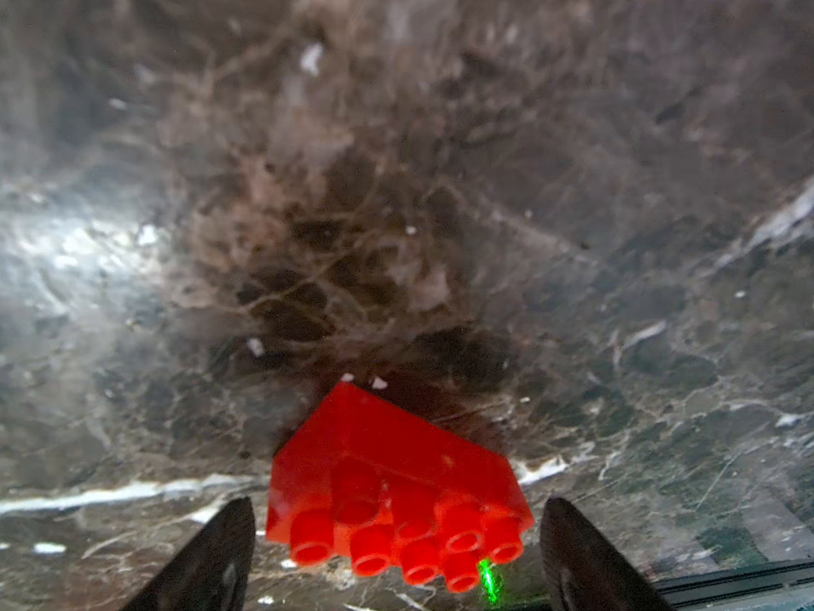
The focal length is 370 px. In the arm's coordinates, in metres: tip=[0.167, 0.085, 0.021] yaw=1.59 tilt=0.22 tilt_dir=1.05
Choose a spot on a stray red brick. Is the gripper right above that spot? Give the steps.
Stray red brick: at (385, 467)
Going straight down, the gripper lands at: (396, 515)
Gap right in the picture ≈ -0.003 m
Gap up in the picture ≈ 0.024 m
Picture right, in the arm's axes = (cos(yaw), sin(yaw)) = (cos(1.59), sin(1.59)) = (-0.019, 1.000)
Picture up, in the arm's axes = (-sin(yaw), cos(yaw)) = (-1.000, -0.019)
Move = gap right × picture right + gap up × picture up = -0.003 × (-0.019, 1.000) + 0.024 × (-1.000, -0.019) = (-0.024, -0.003) m
Target = tip + move = (0.167, 0.085) + (-0.024, -0.003) = (0.143, 0.082) m
Distance to move = √((-0.024)² + (-0.003)²) = 0.024 m
Lined up (within 0.02 m)? 0.024 ≥ 0.02, so no
